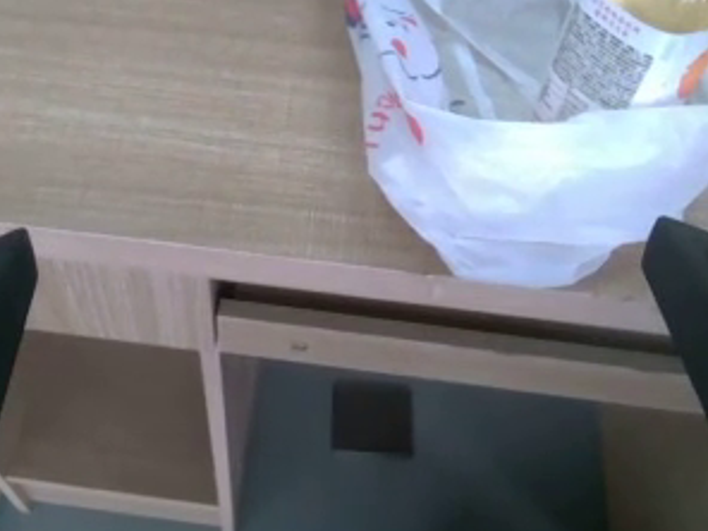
depth from camera for the surface at (477, 458)

approximately 112.9 centimeters

Has the surface at (221, 41) got more than 20 centimeters of space between it and the camera?

yep

please estimate depth for the surface at (393, 101)

approximately 38.3 centimeters

At what distance from the camera does the surface at (503, 22) appear?

approximately 52.9 centimeters

Does the surface at (87, 431) sit beyond the 230 centimeters mark from the camera?

nope

